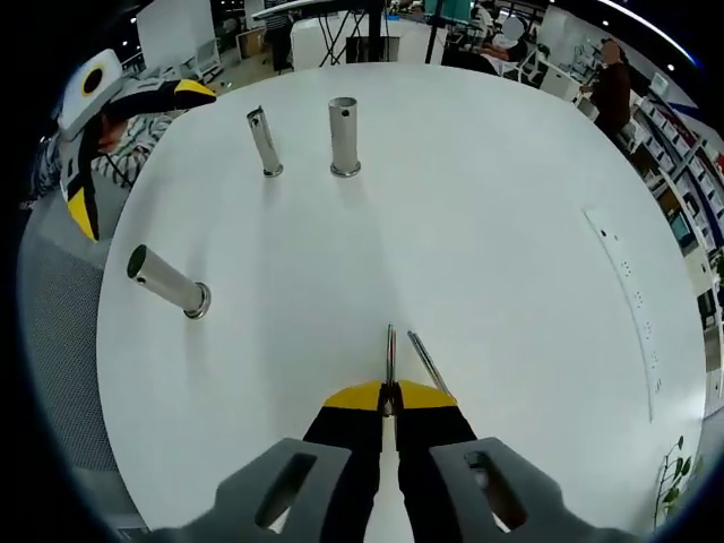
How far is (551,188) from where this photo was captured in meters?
0.208

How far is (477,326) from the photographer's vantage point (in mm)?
141

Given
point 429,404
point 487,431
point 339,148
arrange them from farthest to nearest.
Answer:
point 339,148 > point 487,431 > point 429,404

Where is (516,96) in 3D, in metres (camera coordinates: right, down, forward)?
(0.305, -0.393, 0.342)

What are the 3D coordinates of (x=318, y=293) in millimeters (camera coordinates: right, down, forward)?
(-36, 10, 145)

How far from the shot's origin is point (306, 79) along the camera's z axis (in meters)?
0.297

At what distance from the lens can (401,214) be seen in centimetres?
17.3

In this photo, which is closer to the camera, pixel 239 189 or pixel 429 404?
pixel 429 404

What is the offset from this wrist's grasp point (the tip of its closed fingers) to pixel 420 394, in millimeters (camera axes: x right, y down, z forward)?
(15, -10, -31)

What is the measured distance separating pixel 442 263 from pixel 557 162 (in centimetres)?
27.1

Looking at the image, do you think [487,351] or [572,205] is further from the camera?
[572,205]

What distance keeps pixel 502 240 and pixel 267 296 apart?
0.581 ft

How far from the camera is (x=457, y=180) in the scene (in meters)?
0.194

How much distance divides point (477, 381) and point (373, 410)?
7.9cm

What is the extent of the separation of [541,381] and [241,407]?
7.73 inches

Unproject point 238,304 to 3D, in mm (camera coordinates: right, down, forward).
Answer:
(-91, 19, 139)

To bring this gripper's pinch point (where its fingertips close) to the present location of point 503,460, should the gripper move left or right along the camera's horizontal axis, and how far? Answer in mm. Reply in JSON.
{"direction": "right", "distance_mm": 30}

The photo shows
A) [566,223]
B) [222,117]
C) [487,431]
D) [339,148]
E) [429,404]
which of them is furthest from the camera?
[222,117]

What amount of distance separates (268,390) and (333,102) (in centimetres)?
18.9

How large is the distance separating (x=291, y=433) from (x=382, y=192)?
0.180m

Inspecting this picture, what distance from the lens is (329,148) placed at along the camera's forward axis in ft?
0.671

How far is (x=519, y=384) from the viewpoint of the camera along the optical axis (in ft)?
0.412

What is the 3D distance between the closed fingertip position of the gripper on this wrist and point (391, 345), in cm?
2.4

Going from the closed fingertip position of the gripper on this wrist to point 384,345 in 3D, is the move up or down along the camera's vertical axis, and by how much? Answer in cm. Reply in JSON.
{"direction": "up", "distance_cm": 2.2}

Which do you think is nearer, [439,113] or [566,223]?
[566,223]

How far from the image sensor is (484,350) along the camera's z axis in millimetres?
135

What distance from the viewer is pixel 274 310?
13.9cm
